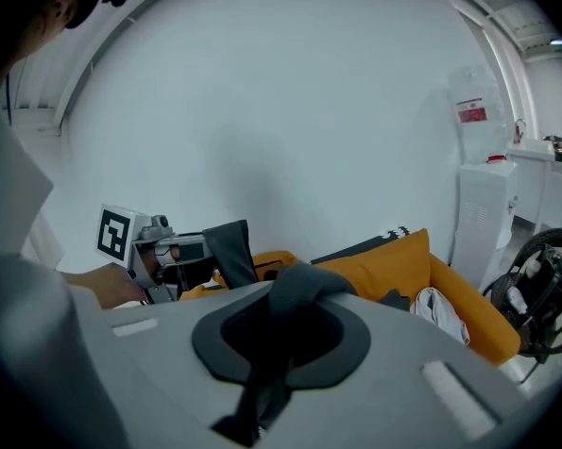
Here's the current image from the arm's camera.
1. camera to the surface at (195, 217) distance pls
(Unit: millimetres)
623 mm
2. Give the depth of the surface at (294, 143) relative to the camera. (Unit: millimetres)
486 mm
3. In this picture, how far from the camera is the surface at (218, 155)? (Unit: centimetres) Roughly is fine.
52 cm
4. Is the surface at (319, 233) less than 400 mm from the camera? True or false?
false
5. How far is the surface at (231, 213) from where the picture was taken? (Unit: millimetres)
603 mm
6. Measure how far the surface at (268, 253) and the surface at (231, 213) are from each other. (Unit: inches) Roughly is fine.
9 in
